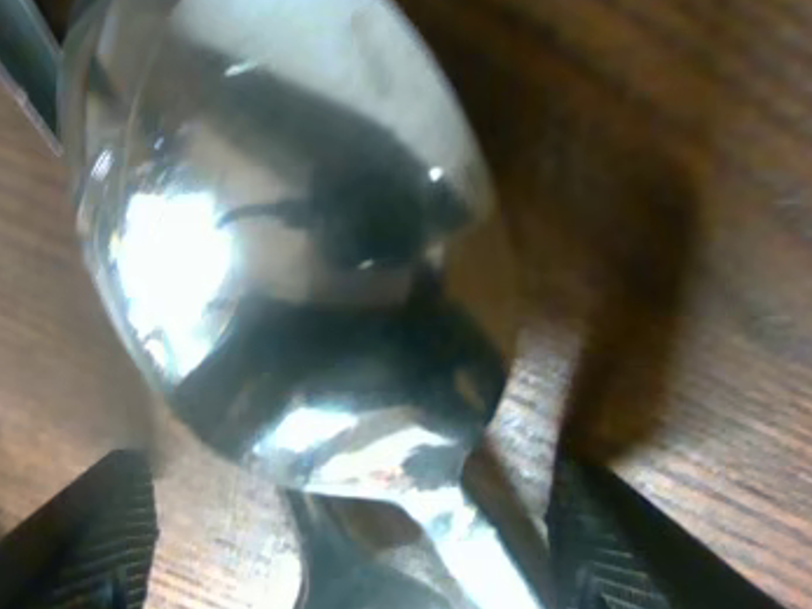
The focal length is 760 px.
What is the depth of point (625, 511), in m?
0.075
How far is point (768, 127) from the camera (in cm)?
8.3
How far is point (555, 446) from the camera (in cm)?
9.7
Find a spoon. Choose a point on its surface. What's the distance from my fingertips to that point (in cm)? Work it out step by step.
Where the fingertips would meet: at (342, 489), depth ≈ 9.5 cm
Spoon: at (291, 226), depth ≈ 7.2 cm
Ahead = object depth − fingertip depth = 7.2 − 9.5 = -2.3 cm
Right of the fingertips ≈ -0.5 cm
Down from the fingertips ≈ -3.3 cm
Distance = √(ahead² + right² + down²) = √((-2.3)² + (-0.5)² + (-3.3)²) = 4.1 cm
